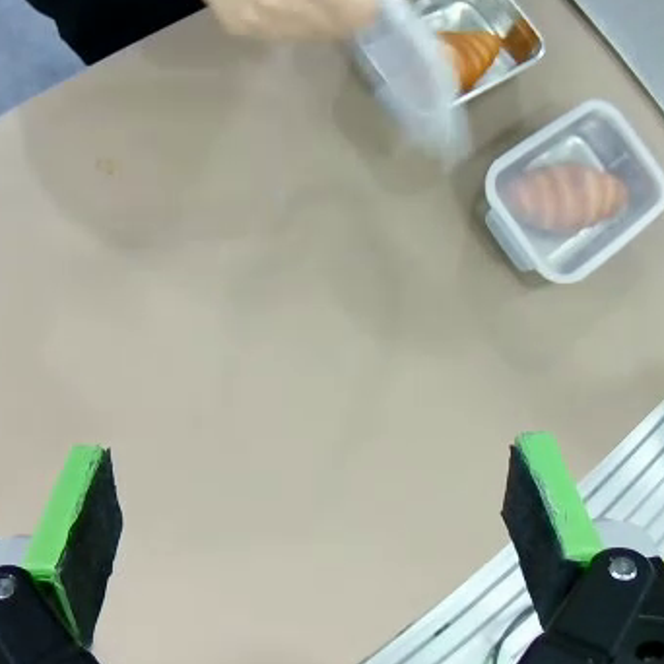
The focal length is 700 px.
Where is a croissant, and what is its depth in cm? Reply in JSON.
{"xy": [560, 199], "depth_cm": 65.7}
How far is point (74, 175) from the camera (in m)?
0.617
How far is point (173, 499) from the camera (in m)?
0.560
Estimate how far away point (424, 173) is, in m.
0.677
